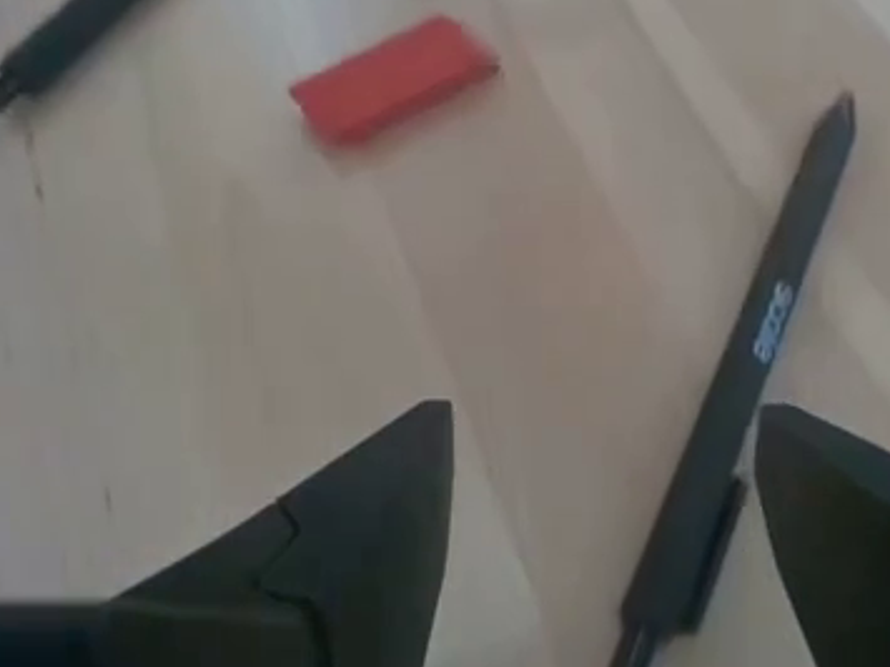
### Please estimate the real-world length of the red eraser at (382, 86), taking its longest visible dimension. In centimetres, please.
4.7cm.

